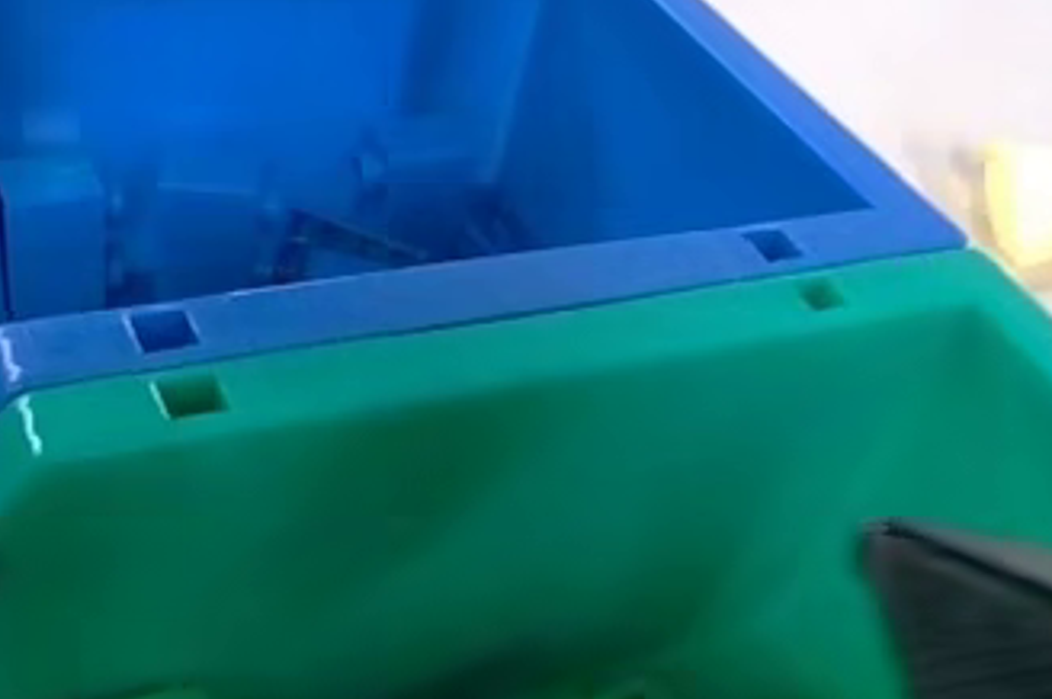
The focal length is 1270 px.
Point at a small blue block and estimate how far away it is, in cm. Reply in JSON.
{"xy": [56, 206], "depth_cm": 23.8}
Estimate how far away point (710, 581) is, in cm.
20.5
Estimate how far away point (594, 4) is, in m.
0.248
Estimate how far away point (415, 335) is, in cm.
15.4
